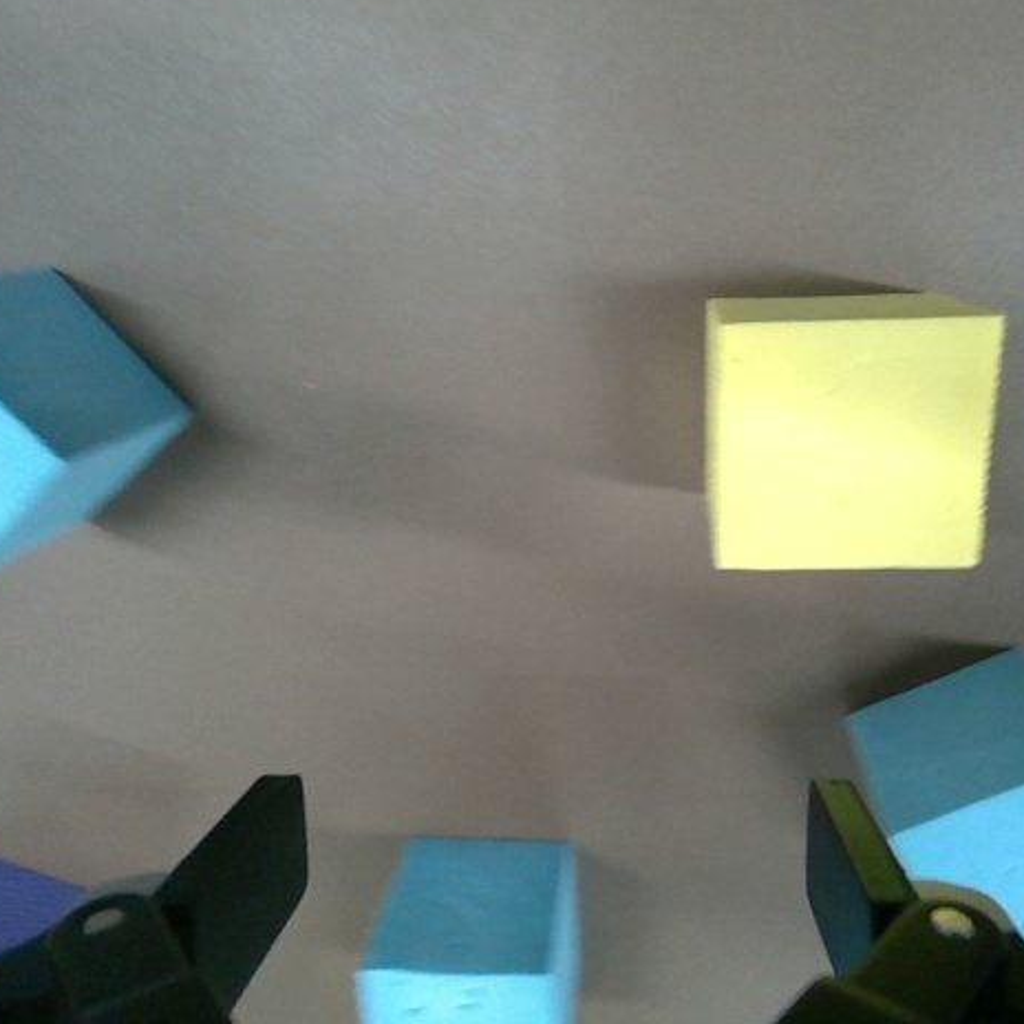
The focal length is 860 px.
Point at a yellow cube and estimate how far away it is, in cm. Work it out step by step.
Position in the image: (850, 404)
Endpoints: (709, 431), (992, 431)
Apparent size = 992 − 709 = 283 px
True size ≈ 6.4 cm
Depth = focal length × true size / apparent size = 860 × 6.4 / 283 = 19.4 cm
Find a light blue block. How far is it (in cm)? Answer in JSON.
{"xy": [473, 945], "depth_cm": 27.1}
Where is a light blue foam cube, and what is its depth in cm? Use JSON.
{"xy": [1003, 802], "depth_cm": 22.7}
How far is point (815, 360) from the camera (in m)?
0.191
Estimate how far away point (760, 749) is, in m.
0.295
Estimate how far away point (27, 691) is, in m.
0.311
